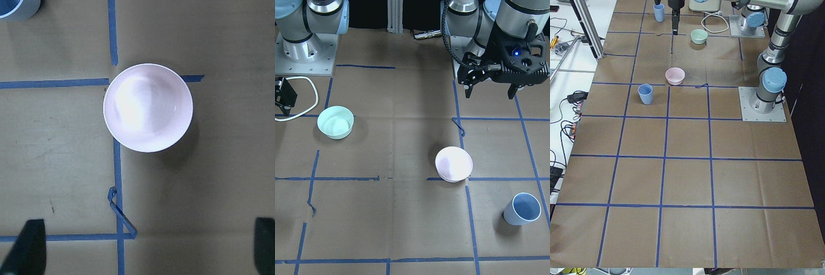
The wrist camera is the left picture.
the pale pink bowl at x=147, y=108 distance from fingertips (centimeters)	33.9
